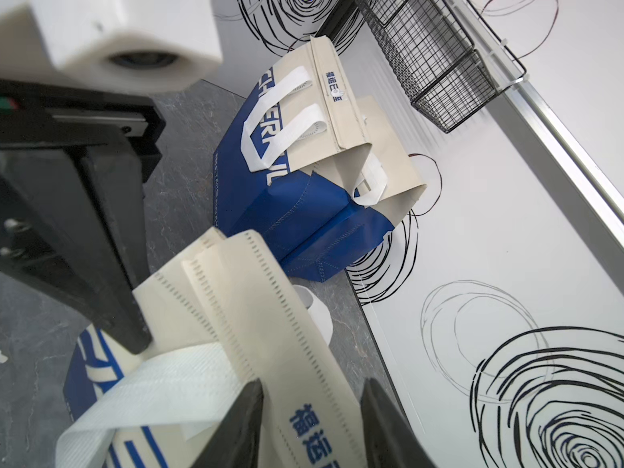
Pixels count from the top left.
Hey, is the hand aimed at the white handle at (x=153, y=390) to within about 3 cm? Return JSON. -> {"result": false}
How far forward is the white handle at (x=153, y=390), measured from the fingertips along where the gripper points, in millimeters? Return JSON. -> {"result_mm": 6}
